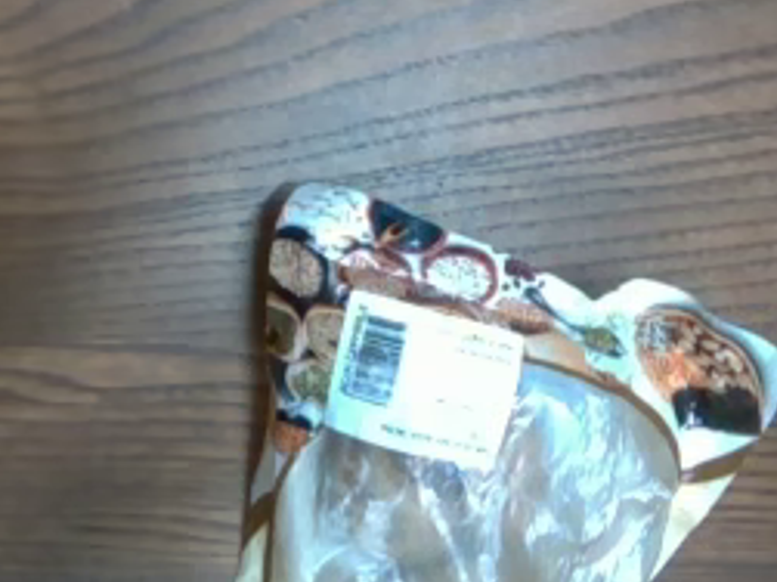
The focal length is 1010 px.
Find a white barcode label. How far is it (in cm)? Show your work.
Position in the image: (428, 363)
Endpoints: (339, 360), (513, 407)
Apparent size = √((513 - 339)² + (407 - 360)²) = 180 px
Actual size ≈ 4.8 cm
Distance from the camera = focal length · actual size / apparent size = 1010 · 4.8 / 180 = 26.9 cm
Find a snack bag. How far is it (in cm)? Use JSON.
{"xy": [518, 422], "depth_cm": 27.2}
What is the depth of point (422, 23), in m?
0.314
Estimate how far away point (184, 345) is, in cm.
31.1
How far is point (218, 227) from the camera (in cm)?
31.0
